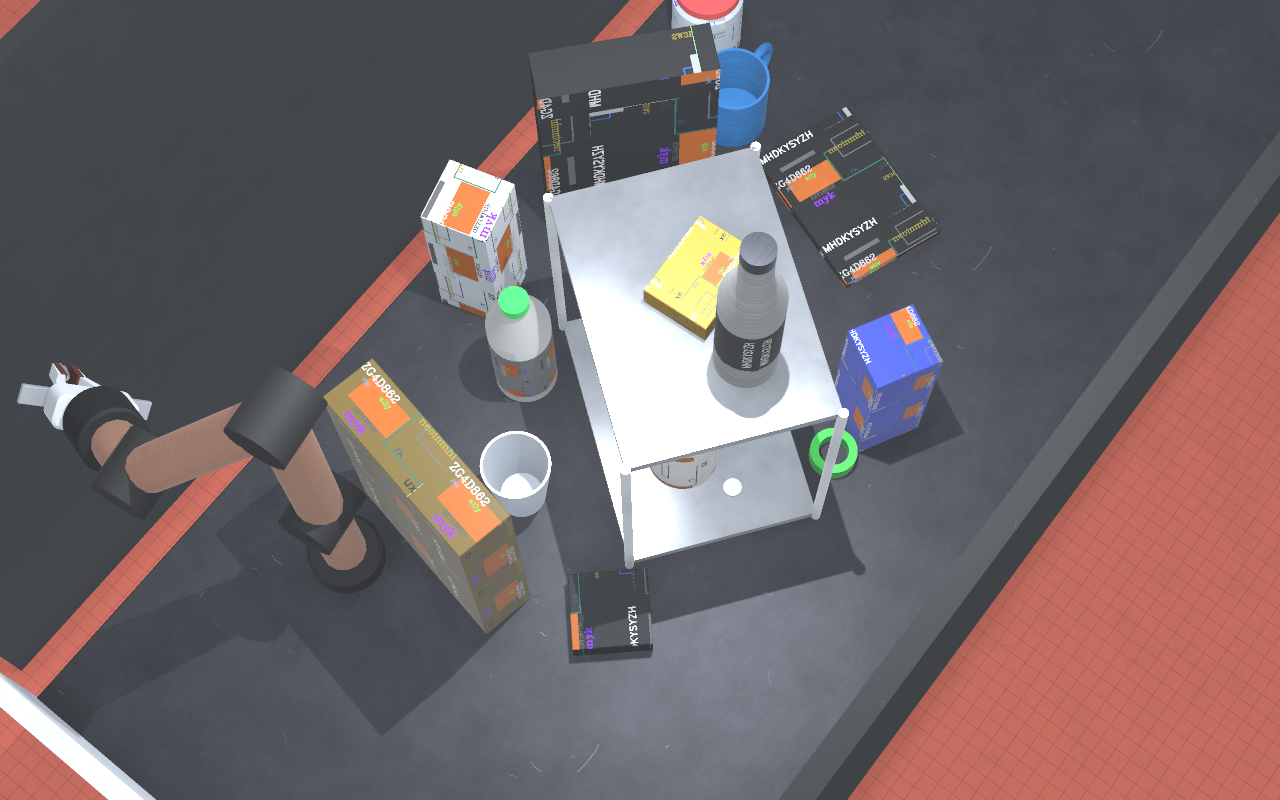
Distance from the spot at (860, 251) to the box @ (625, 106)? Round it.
0.4 metres

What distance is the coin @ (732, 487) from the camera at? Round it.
2.0 metres

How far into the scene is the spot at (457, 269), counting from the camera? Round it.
2.0 metres

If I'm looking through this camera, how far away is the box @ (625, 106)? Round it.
1.9 metres

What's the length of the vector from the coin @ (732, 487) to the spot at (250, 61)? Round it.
0.8 metres

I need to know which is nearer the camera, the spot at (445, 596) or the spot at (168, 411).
the spot at (445, 596)

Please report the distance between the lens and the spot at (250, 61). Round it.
2.2 metres

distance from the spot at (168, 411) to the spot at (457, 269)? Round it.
0.8 metres

